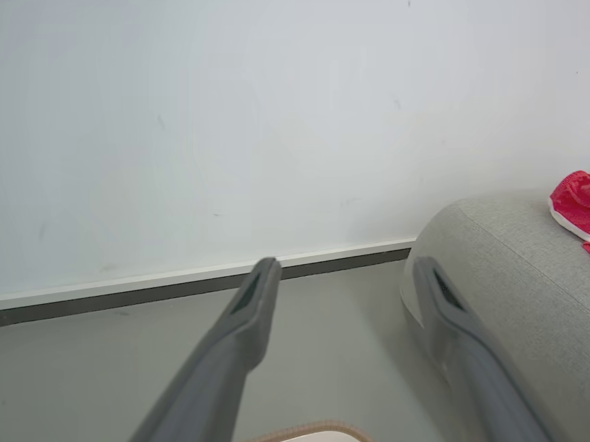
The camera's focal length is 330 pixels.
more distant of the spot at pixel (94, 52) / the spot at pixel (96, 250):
The spot at pixel (96, 250).
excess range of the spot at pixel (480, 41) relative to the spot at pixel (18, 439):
15.3 cm.
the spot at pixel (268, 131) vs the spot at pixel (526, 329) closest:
The spot at pixel (526, 329).
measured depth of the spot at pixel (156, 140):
57.5 cm.
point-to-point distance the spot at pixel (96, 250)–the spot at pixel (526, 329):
70.8 cm.
